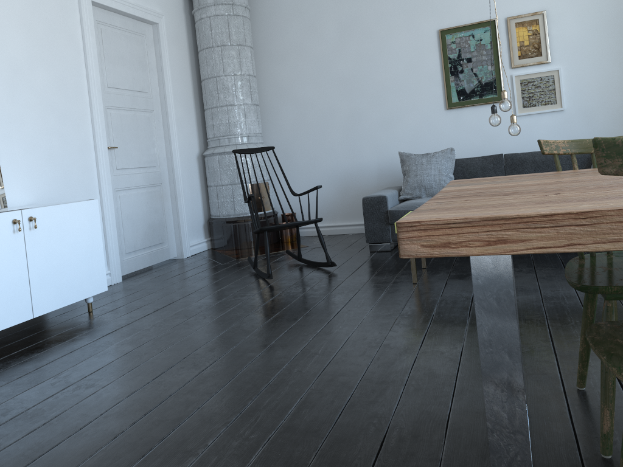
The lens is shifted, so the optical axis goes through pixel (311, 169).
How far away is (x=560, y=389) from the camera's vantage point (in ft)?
5.80

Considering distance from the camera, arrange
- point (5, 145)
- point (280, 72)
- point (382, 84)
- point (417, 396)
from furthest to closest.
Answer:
point (280, 72), point (382, 84), point (5, 145), point (417, 396)

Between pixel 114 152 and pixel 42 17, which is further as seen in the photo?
pixel 114 152

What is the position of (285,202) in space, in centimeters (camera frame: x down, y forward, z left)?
(37, 611, 30)

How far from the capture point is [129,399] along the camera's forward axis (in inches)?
80.7

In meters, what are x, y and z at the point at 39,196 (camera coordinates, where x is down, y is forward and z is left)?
(0.19, 3.80, 1.93)

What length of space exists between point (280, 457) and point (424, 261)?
2406mm

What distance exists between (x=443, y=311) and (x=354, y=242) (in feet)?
8.22

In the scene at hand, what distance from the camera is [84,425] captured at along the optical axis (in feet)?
6.12

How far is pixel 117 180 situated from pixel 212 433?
3322mm

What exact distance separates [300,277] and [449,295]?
48.4 inches

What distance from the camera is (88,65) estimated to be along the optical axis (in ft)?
14.2

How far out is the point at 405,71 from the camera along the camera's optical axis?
18.3ft

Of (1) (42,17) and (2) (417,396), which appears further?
(1) (42,17)

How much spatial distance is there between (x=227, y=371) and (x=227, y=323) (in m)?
0.71

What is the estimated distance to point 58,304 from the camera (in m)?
3.17

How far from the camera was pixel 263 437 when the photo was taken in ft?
5.43

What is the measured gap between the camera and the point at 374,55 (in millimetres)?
5681

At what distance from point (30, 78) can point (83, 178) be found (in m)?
0.84

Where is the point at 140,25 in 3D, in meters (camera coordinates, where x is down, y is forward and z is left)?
(-1.39, 5.16, 1.65)

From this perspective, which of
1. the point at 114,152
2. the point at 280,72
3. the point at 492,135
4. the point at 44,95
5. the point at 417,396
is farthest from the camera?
the point at 280,72

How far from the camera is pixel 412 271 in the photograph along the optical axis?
133 inches

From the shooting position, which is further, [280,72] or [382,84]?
[280,72]
